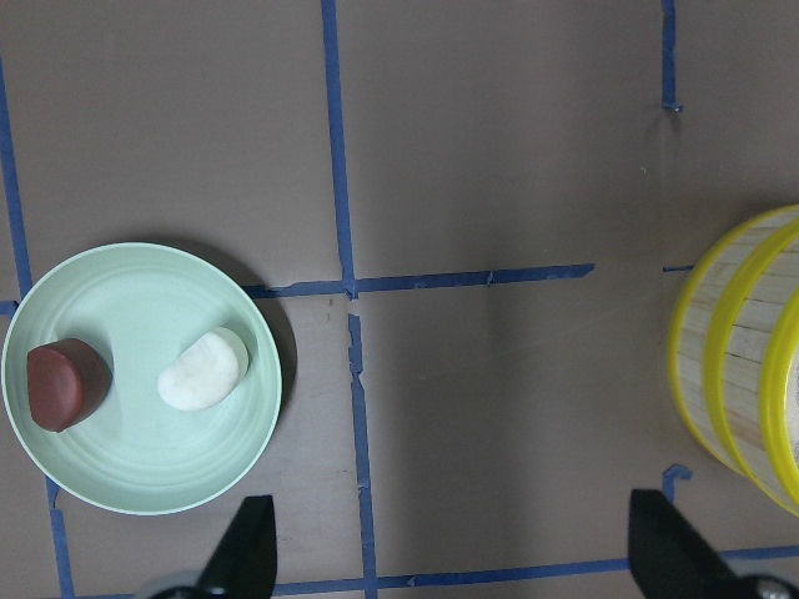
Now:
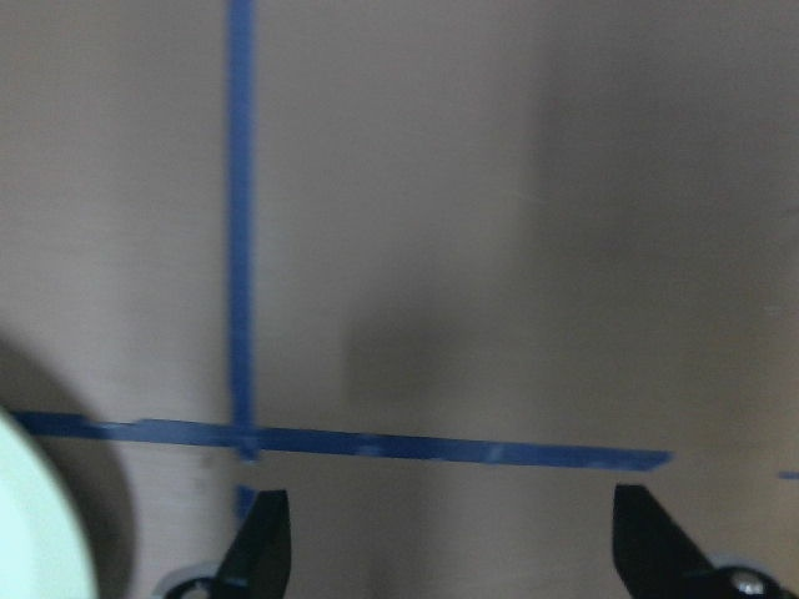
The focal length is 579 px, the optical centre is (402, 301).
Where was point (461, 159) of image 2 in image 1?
[445, 113]
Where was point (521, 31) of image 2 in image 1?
[467, 39]
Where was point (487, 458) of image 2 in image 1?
[487, 281]
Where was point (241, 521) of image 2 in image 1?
[352, 334]
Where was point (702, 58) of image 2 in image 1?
[570, 36]
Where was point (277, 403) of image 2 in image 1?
[365, 264]
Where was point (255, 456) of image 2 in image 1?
[356, 296]
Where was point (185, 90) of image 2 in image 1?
[294, 100]
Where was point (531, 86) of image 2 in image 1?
[477, 68]
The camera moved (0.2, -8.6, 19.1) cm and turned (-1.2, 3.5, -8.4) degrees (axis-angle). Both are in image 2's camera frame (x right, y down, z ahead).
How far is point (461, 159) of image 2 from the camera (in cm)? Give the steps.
Same point in image 1: (445, 113)
Lens distortion: small
With the camera's turn undone = (445, 113) rotated by (1.2, -3.5, 8.4) degrees = (438, 106)
Shift in y = 106 - 159 = -53 px
Pixels from centre = 106 - 301 = -195 px
Depth = (focal length × move down - pixels from centre × move ahead) / shift = (579 × (-8.6) - (-195) × 19.1) / (-53) = (-4979.4 - (-3724.5)) / (-53) = -1254.9 / (-53) = 23.7 cm
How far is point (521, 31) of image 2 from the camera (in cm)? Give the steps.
Same point in image 1: (467, 39)
Lens distortion: small
With the camera's turn undone = (467, 39) rotated by (1.2, -3.5, 8.4) degrees = (470, 36)
Shift in x = 470 - 521 = -51 px
Pixels from centre = 470 - 402 = 68 px
Depth = (focal length × move right - pixels from centre × move ahead) / shift = (579 × 0.2 - 68 × 19.1) / (-51) = (115.8 - 1298.8) / (-51) = -1183 / (-51) = 23.2 cm
